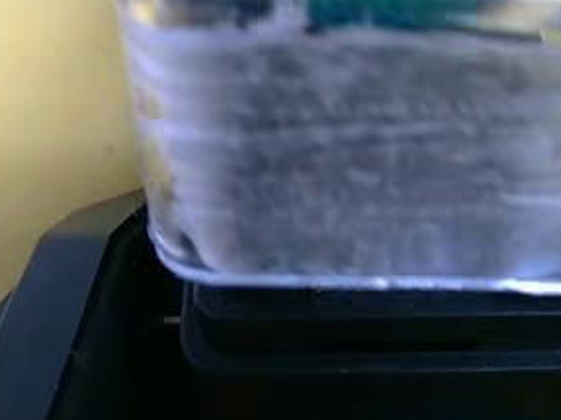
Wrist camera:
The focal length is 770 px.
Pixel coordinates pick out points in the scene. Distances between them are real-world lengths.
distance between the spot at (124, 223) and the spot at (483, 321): 34 millimetres
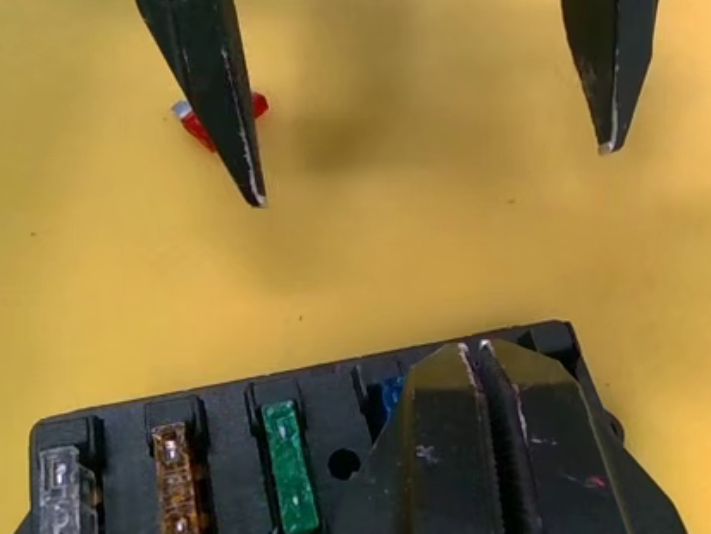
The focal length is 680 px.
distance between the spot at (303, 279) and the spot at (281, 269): 6 millimetres
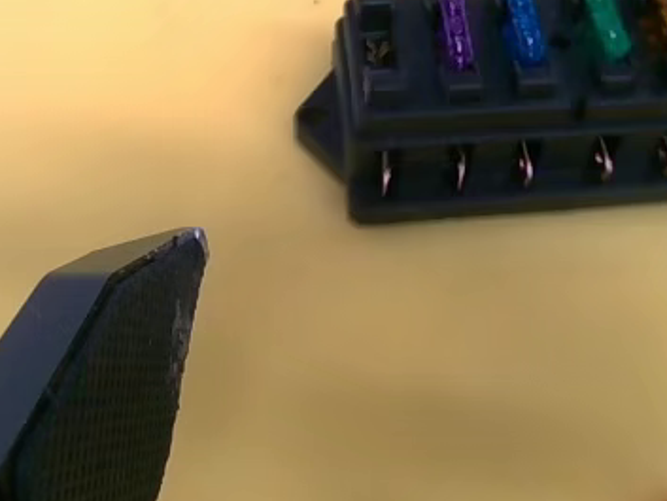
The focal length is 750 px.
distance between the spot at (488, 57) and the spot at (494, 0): 16 millimetres
